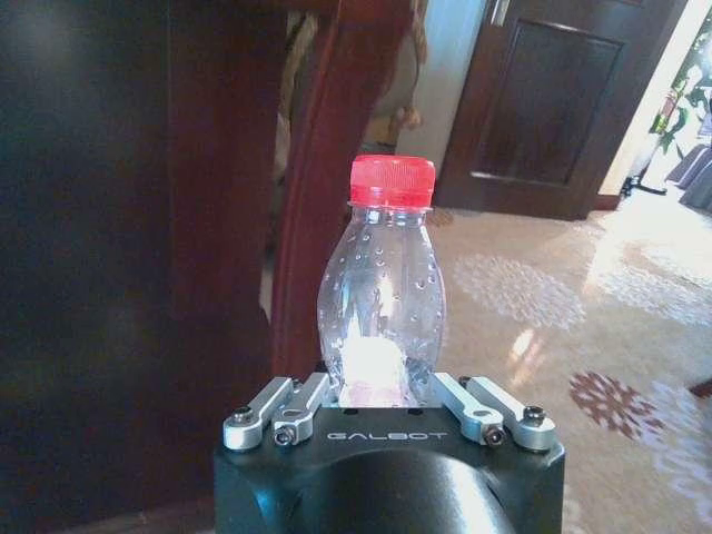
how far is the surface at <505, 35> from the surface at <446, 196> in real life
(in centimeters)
Around 66.3cm, point to point.
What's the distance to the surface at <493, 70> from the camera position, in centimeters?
I'd estimate 168.1cm.
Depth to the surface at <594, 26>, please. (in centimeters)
That's 168.8cm.
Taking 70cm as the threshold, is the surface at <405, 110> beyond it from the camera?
yes
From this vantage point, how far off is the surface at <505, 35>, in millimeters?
Maybe 1620mm.
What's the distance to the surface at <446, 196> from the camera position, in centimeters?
That's 195.5cm.
